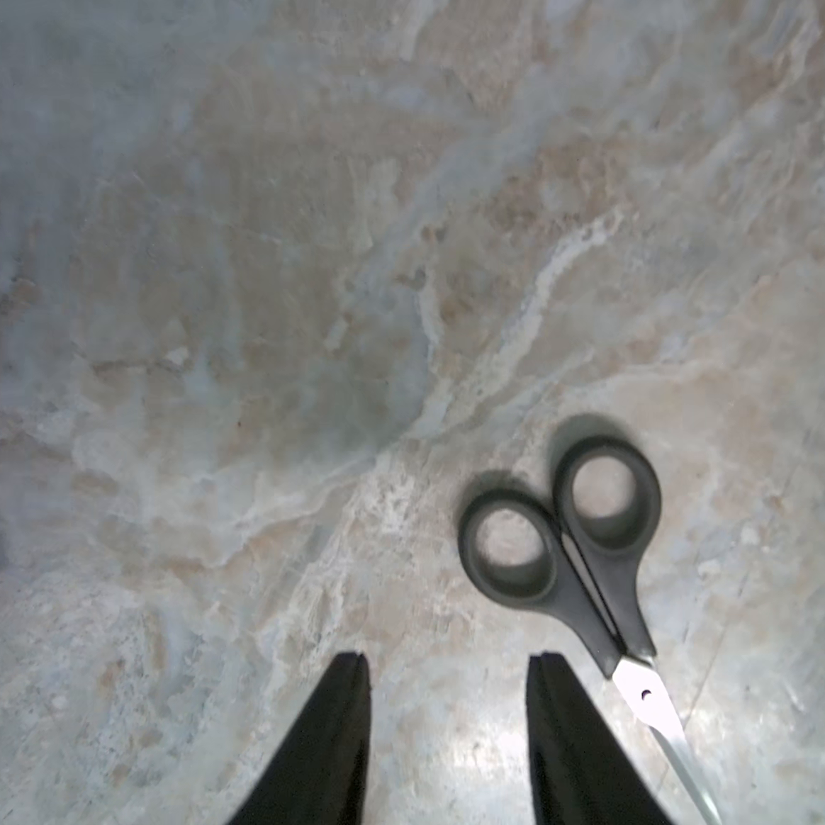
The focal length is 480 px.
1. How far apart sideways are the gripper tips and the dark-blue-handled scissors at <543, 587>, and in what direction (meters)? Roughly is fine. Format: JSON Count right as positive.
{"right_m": 0.03}
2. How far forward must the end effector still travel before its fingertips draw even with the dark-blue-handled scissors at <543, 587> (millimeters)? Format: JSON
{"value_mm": 50}
